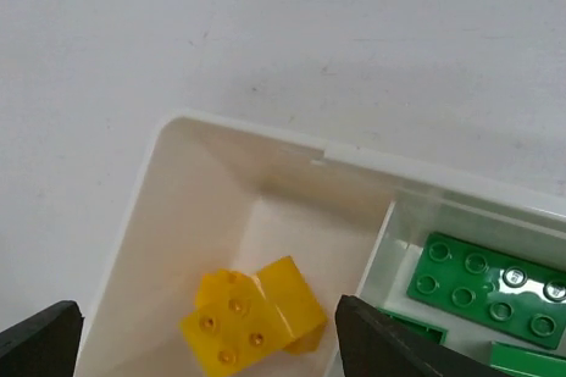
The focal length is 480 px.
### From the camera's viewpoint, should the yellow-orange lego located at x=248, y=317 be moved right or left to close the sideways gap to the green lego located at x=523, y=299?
right

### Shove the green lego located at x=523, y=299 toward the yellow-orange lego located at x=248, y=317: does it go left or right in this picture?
left

